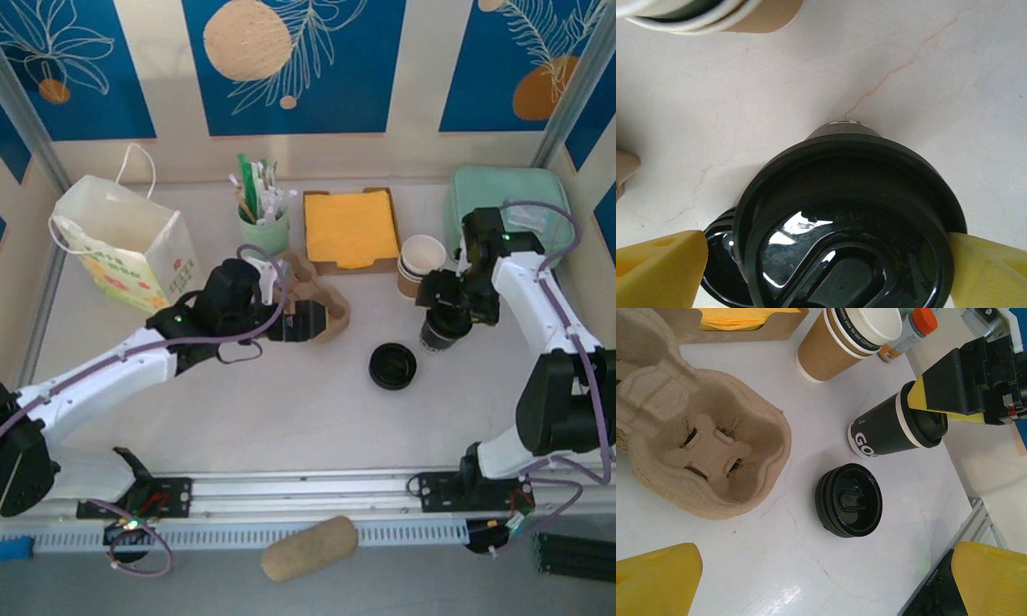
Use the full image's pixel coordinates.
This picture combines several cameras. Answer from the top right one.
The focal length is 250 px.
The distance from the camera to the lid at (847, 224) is 8.2 centimetres.
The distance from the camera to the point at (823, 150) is 8.5 centimetres.
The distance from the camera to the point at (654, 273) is 6.7 centimetres.
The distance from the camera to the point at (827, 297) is 9.2 centimetres.
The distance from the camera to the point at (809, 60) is 18.7 centimetres.
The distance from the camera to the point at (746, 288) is 22.4 centimetres.
